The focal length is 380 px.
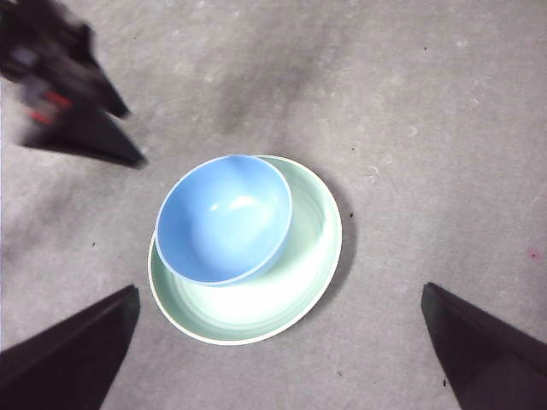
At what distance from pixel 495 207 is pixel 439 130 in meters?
0.104

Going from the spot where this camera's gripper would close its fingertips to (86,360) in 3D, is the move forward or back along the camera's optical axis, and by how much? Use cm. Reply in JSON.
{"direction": "back", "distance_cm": 2.8}

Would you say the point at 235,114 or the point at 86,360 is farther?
the point at 235,114

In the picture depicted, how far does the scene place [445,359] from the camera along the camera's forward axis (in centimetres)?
10.7

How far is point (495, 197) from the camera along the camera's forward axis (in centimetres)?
36.4

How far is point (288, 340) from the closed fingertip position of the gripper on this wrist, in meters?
0.244

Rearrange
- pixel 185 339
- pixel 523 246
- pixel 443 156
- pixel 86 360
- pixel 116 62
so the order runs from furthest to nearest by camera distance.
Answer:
pixel 116 62 > pixel 443 156 > pixel 185 339 > pixel 523 246 > pixel 86 360

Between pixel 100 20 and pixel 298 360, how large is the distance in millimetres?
691

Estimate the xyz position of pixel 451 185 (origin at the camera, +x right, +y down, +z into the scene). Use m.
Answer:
(0.169, -0.018, 0.380)

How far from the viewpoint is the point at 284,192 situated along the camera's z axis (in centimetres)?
36.9

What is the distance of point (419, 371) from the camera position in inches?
12.22

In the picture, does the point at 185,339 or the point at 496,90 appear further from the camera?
the point at 496,90

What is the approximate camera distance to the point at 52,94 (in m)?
0.245

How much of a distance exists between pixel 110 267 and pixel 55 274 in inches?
2.81

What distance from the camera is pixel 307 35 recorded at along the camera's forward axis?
0.543 metres

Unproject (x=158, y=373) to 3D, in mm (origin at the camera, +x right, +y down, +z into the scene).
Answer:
(-114, 160, 364)

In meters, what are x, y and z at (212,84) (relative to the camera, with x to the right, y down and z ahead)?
(-0.096, -0.169, 0.543)

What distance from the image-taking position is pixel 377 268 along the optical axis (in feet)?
1.178

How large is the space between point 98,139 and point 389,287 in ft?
0.874

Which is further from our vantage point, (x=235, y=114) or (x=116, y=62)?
(x=116, y=62)

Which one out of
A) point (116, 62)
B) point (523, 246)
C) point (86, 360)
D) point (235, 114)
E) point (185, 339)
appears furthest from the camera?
point (116, 62)

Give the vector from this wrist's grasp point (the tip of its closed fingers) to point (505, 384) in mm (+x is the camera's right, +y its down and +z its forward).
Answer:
(48, 9, -40)

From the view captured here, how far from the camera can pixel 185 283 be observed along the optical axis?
399 mm

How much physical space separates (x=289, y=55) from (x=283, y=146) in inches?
6.08

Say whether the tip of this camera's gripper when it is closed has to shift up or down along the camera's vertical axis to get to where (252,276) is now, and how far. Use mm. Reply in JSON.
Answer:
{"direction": "down", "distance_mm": 33}

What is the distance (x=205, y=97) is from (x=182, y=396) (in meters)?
0.370

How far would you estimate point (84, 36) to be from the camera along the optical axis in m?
0.281
